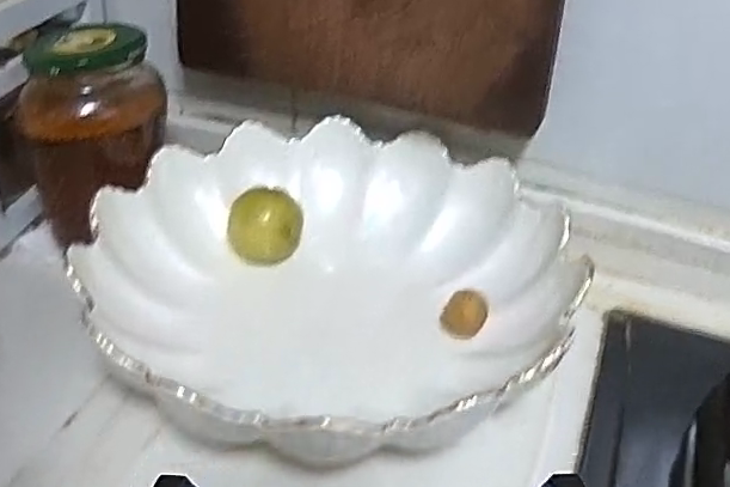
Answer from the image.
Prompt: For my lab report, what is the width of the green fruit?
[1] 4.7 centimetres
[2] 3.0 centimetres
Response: [1]

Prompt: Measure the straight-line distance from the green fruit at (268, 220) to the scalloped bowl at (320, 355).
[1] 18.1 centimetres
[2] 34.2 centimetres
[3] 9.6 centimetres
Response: [3]

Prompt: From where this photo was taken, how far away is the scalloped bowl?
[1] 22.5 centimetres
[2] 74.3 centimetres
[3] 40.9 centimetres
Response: [3]

